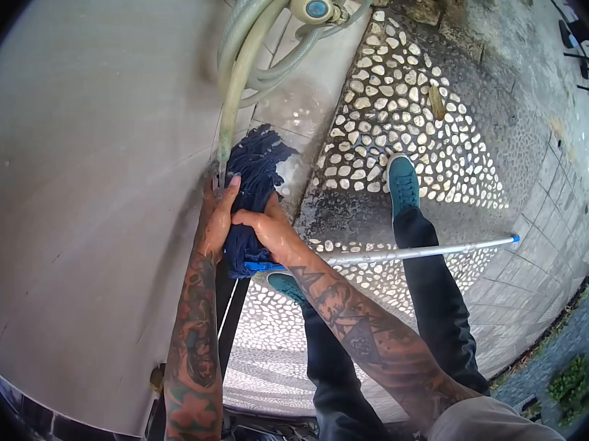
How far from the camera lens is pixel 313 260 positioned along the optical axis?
0.32 m

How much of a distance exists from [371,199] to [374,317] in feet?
1.67

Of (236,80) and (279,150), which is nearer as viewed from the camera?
(236,80)

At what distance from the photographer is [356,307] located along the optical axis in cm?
27.3

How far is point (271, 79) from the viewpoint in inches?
12.37

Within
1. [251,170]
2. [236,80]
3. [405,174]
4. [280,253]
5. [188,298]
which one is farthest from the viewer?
[405,174]

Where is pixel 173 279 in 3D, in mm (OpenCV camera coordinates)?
(-238, 115, 387)

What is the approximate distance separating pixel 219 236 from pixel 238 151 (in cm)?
17.8

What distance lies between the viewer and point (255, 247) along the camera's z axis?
0.33 meters

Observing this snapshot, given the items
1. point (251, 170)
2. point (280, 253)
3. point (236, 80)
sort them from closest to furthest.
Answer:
point (236, 80) → point (280, 253) → point (251, 170)

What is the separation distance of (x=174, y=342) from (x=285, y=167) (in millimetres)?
596

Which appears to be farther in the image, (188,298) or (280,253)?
(280,253)

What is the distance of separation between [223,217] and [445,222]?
77.8 cm

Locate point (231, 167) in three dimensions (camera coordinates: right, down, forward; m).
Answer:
(-0.117, -0.098, 0.398)

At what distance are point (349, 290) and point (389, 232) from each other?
1.776 ft

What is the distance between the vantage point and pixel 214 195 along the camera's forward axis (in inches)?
15.36

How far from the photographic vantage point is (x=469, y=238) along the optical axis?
72.9 centimetres

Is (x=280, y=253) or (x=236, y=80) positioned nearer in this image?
(x=236, y=80)

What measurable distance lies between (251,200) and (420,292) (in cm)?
47.0

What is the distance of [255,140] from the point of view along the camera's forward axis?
455mm

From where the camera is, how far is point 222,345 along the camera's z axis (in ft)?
1.61

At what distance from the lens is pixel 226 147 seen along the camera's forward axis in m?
0.24

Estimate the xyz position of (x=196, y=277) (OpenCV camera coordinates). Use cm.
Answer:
(-14.2, 8.2, 29.8)
